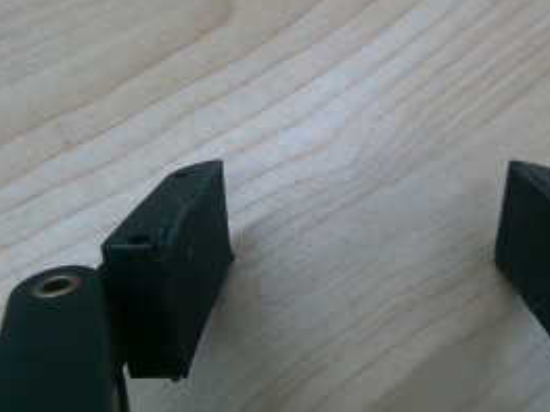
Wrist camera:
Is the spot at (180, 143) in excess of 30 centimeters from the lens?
Nope
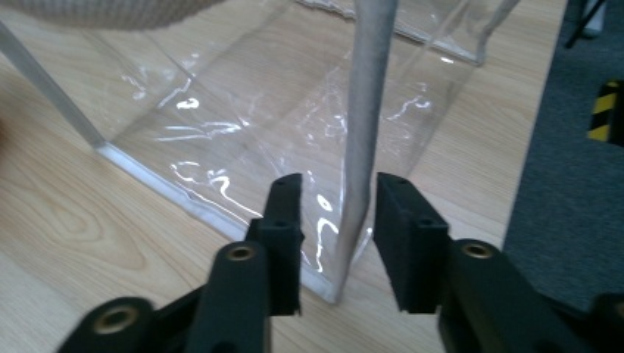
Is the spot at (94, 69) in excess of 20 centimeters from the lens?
Yep
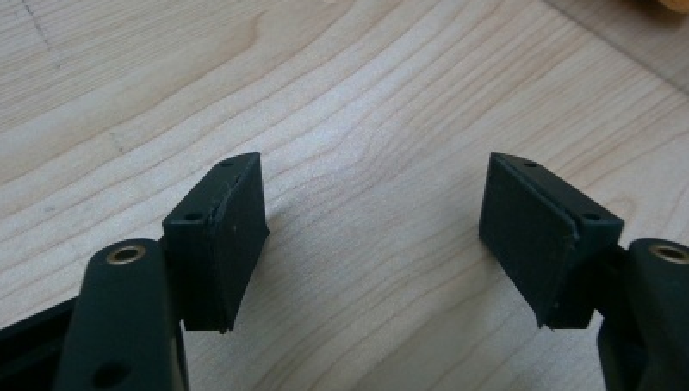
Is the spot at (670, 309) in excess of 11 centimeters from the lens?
Nope
